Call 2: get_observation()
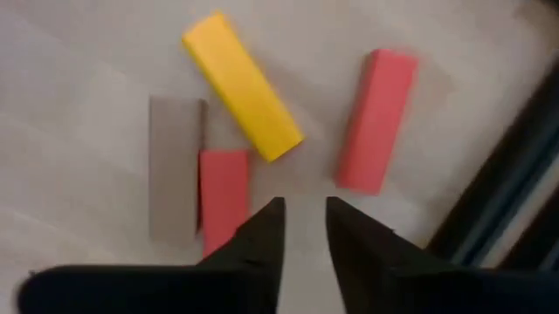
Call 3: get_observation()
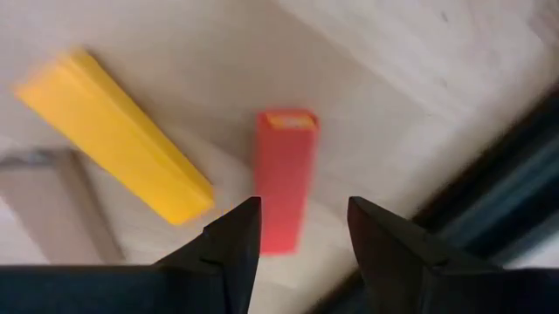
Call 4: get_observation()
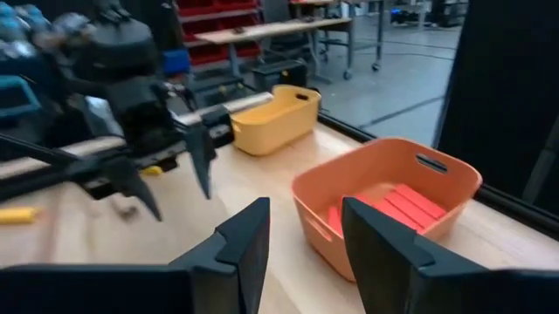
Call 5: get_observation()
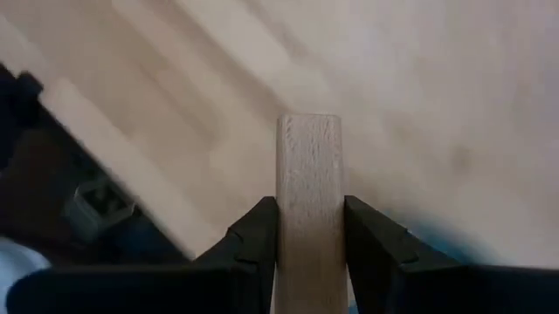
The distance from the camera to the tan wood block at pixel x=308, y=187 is 9 centimetres.
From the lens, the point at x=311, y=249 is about 9 centimetres away.
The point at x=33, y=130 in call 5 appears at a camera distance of 31 centimetres.
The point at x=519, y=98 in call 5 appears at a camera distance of 21 centimetres.
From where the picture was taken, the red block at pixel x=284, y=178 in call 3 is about 12 centimetres away.
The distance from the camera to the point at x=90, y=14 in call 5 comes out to 27 centimetres.
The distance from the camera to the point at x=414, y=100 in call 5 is 23 centimetres.
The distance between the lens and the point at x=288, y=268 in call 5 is 9 centimetres.
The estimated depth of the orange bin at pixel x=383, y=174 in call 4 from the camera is 44 centimetres.
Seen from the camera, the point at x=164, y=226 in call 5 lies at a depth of 29 centimetres.
